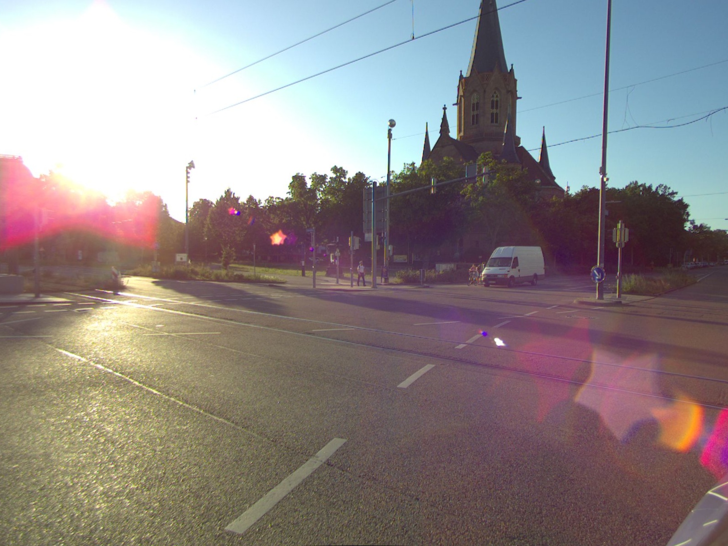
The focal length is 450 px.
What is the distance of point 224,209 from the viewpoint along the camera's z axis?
123 feet

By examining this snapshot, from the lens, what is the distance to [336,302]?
1550 cm

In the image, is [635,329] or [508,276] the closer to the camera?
[635,329]

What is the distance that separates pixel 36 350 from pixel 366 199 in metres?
23.3

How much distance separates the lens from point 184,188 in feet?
174

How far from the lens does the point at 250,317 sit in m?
11.3

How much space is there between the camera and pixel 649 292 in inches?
897

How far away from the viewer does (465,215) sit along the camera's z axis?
5661 cm

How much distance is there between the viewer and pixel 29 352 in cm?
662

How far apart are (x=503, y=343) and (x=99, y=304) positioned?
11.5 m

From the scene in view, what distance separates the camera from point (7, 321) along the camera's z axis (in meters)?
9.60

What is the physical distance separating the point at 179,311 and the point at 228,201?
26.8 meters

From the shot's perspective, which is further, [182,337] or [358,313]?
[358,313]

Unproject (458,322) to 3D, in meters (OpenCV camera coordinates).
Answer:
(2.27, 1.15, 10.91)

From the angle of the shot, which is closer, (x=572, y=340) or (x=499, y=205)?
(x=572, y=340)

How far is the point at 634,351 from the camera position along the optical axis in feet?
25.7

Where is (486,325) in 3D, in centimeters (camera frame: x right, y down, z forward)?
(287, 117, 1064)

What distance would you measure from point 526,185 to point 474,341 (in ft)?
129

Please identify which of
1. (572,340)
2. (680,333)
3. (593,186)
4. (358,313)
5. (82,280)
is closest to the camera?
(572,340)

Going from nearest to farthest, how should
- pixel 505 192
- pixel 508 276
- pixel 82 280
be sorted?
pixel 82 280
pixel 508 276
pixel 505 192

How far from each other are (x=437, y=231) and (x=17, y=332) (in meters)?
54.6

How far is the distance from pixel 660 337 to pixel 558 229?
54436mm

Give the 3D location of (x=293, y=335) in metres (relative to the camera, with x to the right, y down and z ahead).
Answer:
(-1.37, 1.16, 8.78)
